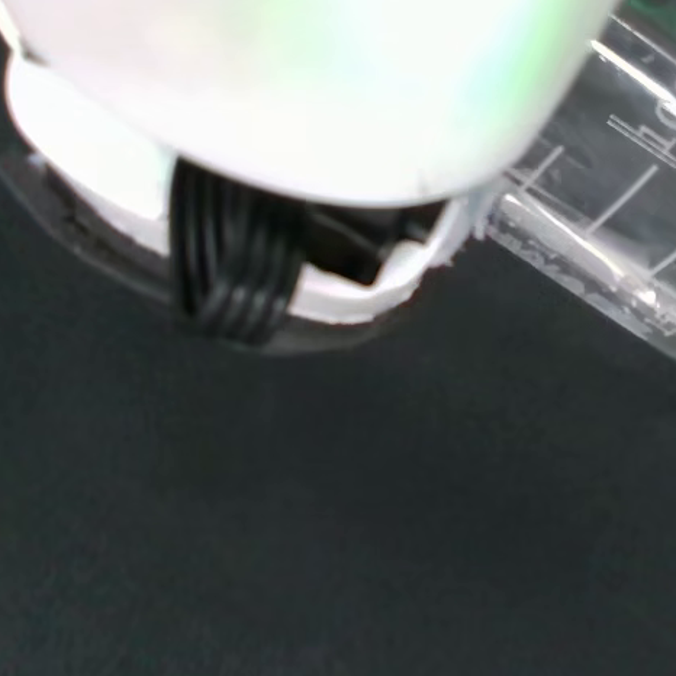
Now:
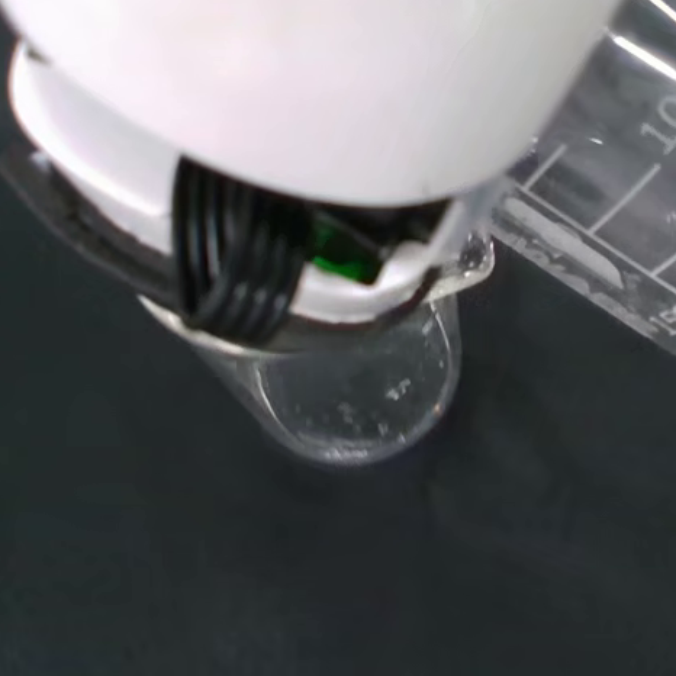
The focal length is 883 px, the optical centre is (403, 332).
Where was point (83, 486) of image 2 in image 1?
out of view
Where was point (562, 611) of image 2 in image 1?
[420, 405]
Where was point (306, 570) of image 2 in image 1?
[171, 359]
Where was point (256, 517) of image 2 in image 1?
[117, 303]
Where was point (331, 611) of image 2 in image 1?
[197, 399]
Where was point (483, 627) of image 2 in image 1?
[347, 417]
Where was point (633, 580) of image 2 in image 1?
[486, 380]
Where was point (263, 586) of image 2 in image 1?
[125, 373]
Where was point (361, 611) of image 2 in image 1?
[228, 400]
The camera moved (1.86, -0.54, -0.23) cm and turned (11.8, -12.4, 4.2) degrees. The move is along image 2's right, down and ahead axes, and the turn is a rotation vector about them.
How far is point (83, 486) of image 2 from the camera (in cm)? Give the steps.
Same point in image 1: out of view, so can't triangulate
Depth ≈ 25.7 cm
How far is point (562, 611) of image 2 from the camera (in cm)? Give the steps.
Same point in image 1: (420, 405)
Lens distortion: small
With the camera's turn undone = (420, 405) rotated by (-11.8, 12.4, -4.2) degrees = (633, 591)
Disparity in x = 633 − 562 = 71 px
Pixels from centre = 633 − 403 = 230 px
Depth = (focal length × move right − pixels from centre × move ahead) ÷ disparity = (883 × 1.86 − 230 × (-0.23)) ÷ 71 = (1642.38 − (-52.9)) ÷ 71 = 1695.28 ÷ 71 = 23.9 cm
